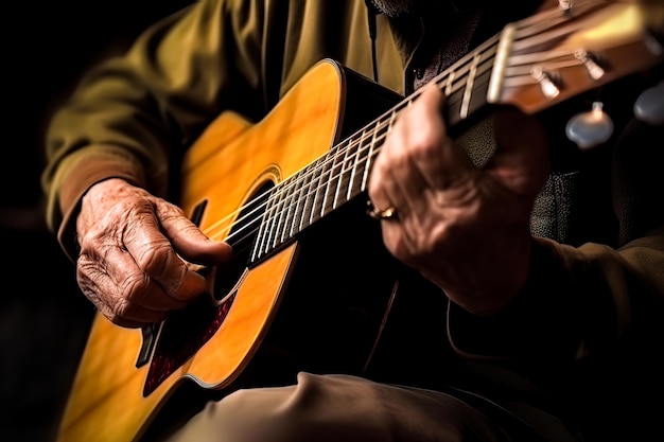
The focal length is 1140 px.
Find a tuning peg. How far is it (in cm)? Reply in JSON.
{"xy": [590, 127], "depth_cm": 54.2}
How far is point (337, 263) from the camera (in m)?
0.706
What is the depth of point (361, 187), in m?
0.624
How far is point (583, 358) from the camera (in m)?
0.599
